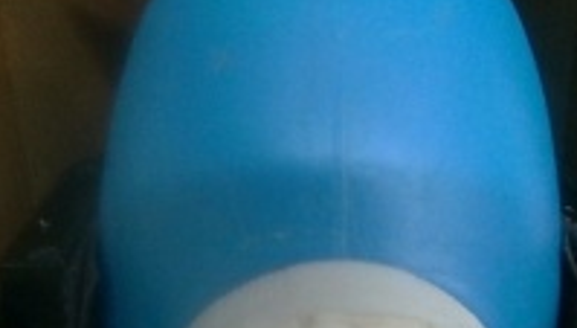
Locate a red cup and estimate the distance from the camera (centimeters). not visible
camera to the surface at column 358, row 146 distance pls 7 cm
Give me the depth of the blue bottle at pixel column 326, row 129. 7 cm
